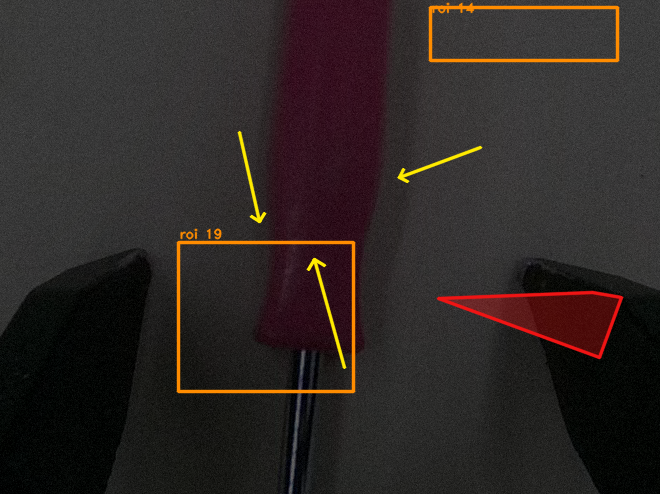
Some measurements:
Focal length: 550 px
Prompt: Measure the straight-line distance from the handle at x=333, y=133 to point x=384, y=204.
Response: 2.1 centimeters

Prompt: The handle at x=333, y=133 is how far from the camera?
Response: 9.0 centimeters

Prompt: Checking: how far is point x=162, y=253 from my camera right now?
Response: 9.8 centimeters

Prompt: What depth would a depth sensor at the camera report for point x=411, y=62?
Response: 11.0 centimeters

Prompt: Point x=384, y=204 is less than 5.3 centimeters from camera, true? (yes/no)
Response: no

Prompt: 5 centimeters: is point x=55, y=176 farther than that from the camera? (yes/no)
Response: yes

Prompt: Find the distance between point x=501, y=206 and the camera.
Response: 10.6 centimeters

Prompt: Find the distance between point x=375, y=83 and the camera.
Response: 9.4 centimeters

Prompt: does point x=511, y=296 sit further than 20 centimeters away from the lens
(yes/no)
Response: no

